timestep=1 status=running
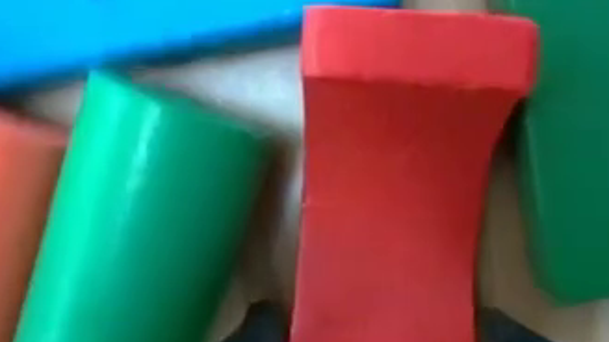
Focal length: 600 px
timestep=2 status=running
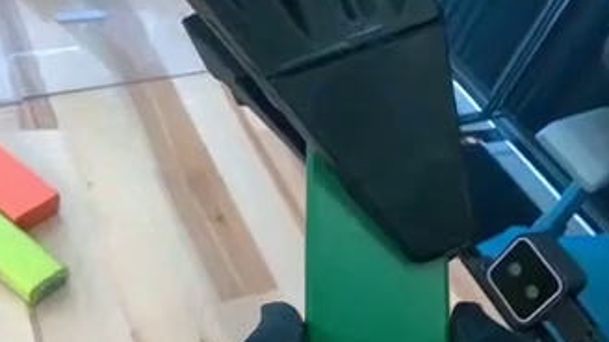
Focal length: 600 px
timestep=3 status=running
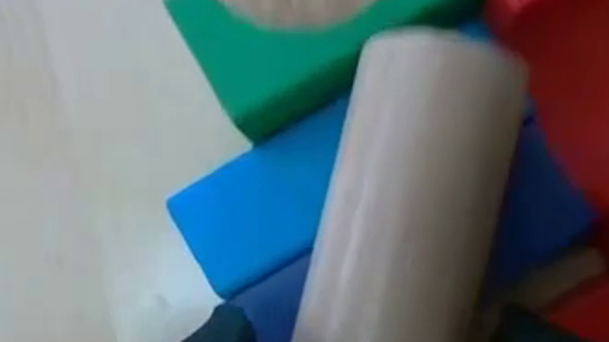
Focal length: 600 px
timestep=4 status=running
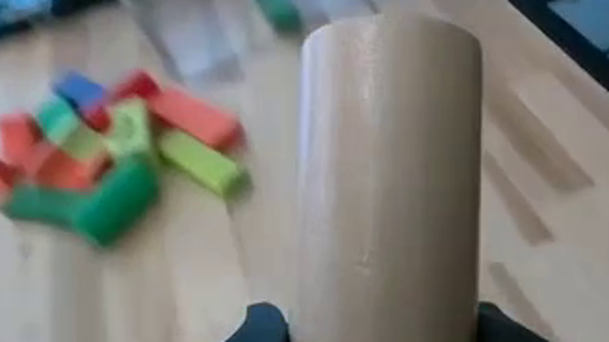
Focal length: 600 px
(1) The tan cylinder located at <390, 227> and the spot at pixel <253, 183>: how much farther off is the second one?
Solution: 34 centimetres
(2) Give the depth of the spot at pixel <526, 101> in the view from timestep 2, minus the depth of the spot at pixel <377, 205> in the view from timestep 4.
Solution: 212 centimetres
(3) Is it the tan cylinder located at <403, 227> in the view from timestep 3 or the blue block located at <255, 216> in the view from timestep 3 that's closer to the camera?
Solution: the tan cylinder
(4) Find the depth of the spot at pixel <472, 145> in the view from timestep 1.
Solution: 9 centimetres
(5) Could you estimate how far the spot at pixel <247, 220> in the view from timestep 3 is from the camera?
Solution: 12 centimetres
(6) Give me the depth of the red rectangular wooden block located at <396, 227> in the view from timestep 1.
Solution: 9 centimetres
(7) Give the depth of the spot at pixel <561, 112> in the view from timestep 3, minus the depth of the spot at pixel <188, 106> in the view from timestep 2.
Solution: -33 centimetres
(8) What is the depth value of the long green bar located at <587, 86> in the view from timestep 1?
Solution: 9 centimetres
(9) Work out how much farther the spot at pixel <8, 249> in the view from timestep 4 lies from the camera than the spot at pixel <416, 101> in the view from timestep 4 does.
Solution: 34 centimetres
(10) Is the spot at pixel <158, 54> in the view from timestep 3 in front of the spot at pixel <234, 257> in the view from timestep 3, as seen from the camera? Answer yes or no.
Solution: no
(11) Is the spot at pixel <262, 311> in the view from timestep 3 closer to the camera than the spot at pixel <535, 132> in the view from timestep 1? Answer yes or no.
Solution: no
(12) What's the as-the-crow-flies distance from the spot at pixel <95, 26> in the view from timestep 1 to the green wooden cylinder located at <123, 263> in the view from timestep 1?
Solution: 4 centimetres
